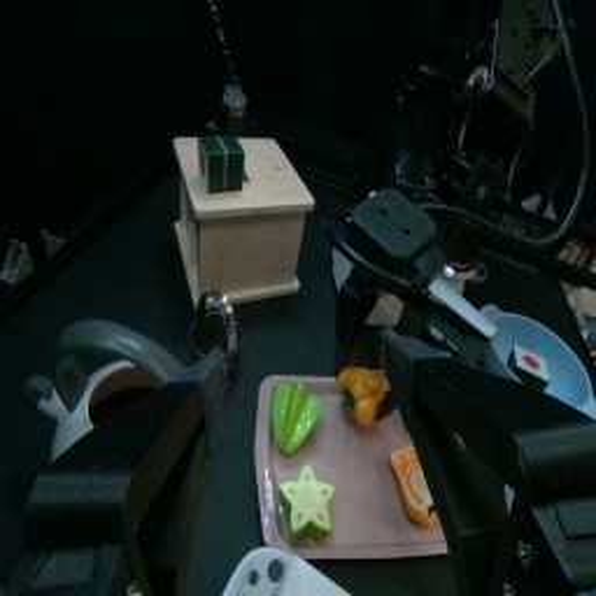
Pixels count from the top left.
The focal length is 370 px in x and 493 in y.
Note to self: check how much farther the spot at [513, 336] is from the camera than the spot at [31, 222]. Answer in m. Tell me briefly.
Roughly 0.073 metres.

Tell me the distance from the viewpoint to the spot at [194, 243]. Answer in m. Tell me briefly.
Close to 0.484 metres.

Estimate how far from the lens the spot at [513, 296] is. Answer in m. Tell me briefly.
0.640 metres or so.

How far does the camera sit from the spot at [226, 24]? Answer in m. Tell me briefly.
Around 0.865 metres.

